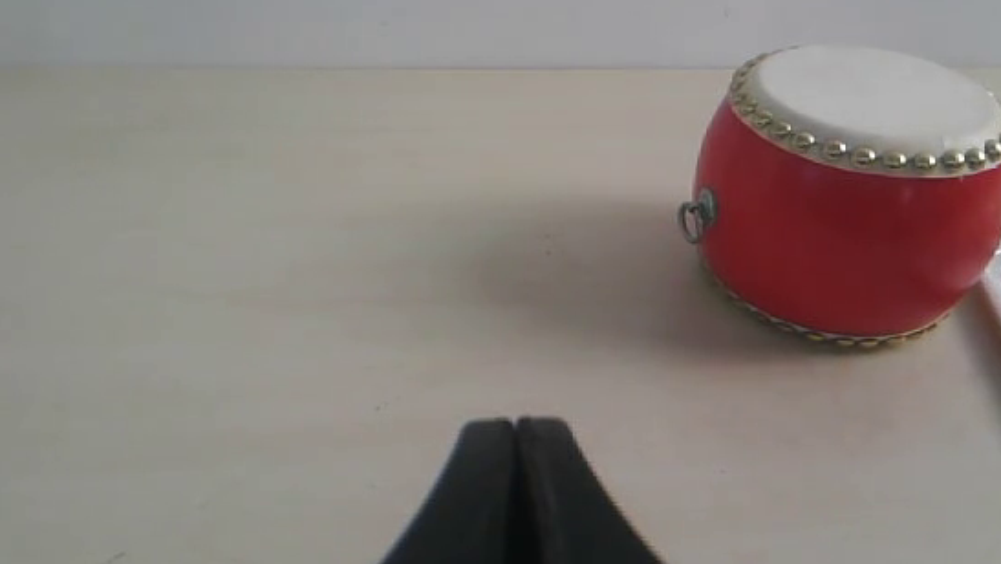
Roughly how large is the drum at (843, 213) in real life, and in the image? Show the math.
True size ≈ 13.7 cm
Edge pixels: (799, 332), (903, 54)
Size in pixels = √((903 - 799)² + (332 - 54)²) = 297 px
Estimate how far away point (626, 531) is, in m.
0.088
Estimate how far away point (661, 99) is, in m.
0.631
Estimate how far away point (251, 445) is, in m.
0.343
